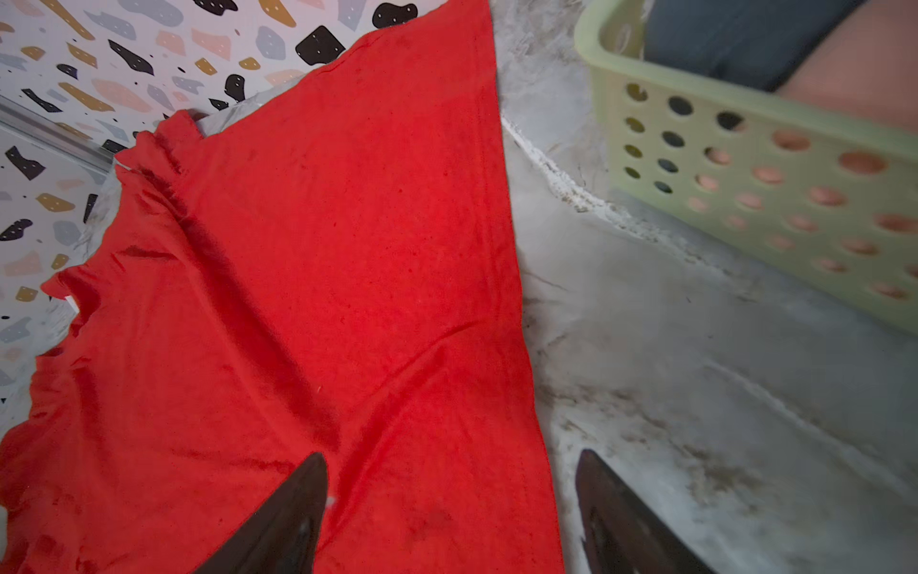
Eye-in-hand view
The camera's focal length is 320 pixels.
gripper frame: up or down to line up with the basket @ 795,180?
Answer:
up
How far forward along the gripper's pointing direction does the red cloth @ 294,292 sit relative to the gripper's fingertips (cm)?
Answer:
16 cm
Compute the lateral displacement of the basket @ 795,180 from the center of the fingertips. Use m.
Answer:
0.11 m right
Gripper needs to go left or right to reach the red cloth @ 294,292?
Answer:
left
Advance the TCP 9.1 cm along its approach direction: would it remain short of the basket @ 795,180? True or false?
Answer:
false
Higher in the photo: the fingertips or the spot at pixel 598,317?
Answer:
the spot at pixel 598,317
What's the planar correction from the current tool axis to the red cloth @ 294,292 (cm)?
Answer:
12 cm left and 3 cm down
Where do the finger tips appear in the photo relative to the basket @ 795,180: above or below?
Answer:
below
